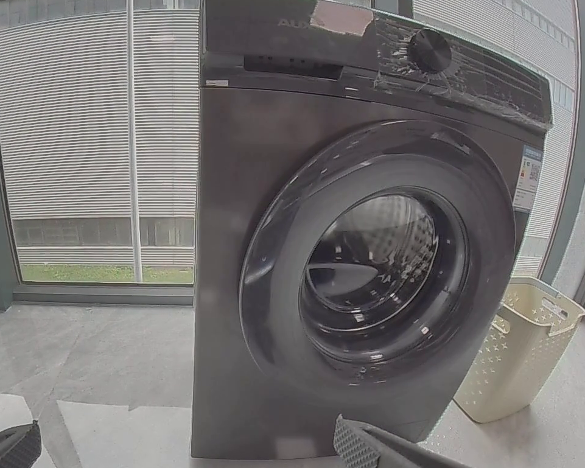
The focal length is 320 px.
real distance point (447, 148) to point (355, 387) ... 0.436 meters
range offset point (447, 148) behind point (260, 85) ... 0.098 meters
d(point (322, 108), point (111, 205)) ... 0.952 meters
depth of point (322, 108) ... 0.392 meters
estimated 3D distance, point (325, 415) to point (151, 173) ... 0.940 meters
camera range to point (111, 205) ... 1.037 meters
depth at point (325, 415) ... 0.587 meters
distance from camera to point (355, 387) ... 0.578 meters
